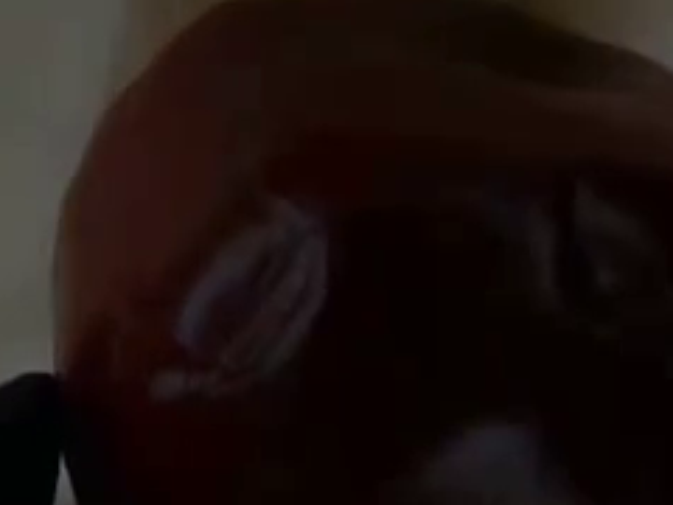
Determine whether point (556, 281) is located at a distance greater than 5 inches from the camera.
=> no
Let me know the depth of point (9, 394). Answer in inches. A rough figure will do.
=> 4 inches
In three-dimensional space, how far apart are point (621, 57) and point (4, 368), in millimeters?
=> 126 millimeters
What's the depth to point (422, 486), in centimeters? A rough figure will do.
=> 8 centimeters
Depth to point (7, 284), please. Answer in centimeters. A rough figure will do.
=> 15 centimeters
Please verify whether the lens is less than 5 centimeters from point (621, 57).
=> no
